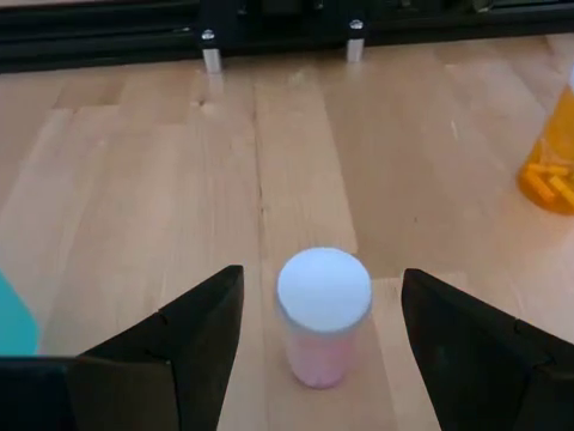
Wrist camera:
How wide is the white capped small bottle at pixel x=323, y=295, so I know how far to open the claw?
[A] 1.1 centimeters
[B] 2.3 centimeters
B
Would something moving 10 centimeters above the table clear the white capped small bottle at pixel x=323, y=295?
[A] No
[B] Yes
B
